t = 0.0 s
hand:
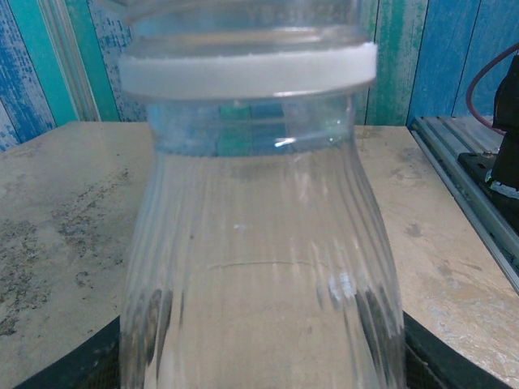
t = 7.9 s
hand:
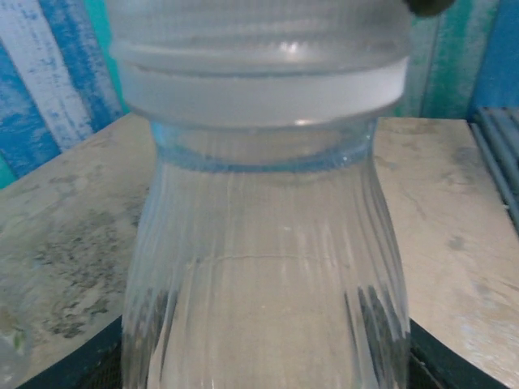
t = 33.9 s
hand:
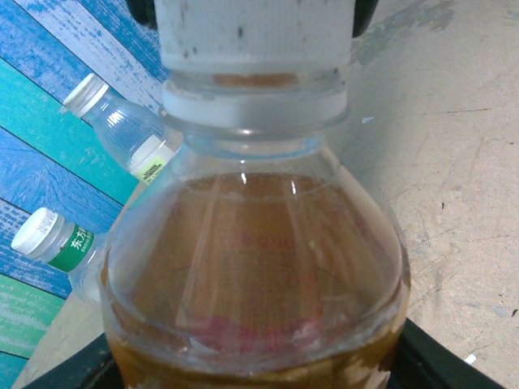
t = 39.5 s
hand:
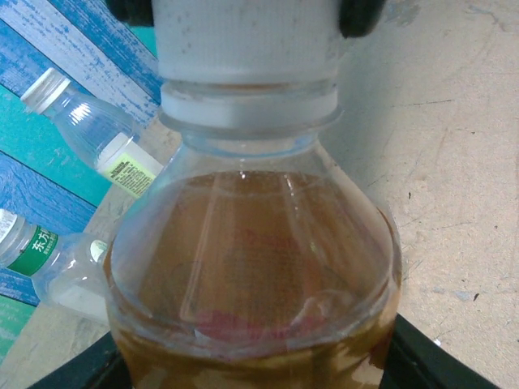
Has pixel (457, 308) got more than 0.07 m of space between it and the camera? Yes
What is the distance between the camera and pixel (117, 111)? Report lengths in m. 0.305 m
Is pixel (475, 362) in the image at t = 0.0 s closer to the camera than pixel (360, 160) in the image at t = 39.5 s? Yes
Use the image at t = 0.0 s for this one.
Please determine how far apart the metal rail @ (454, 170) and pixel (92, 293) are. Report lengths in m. 0.449 m
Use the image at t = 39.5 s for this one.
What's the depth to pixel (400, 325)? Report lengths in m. 0.073 m
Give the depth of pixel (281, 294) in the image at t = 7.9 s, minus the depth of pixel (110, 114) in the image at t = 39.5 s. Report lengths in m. -0.098 m
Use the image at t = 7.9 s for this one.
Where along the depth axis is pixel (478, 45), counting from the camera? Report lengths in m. 0.535 m
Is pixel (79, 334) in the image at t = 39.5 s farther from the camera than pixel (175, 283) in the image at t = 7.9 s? Yes
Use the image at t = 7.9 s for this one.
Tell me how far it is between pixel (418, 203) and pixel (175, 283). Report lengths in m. 0.303 m
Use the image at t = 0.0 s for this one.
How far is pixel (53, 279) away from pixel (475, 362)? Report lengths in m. 0.327 m
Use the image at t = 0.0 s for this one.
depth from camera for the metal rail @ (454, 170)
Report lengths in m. 0.426 m
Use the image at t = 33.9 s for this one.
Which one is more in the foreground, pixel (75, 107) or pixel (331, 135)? Pixel (75, 107)
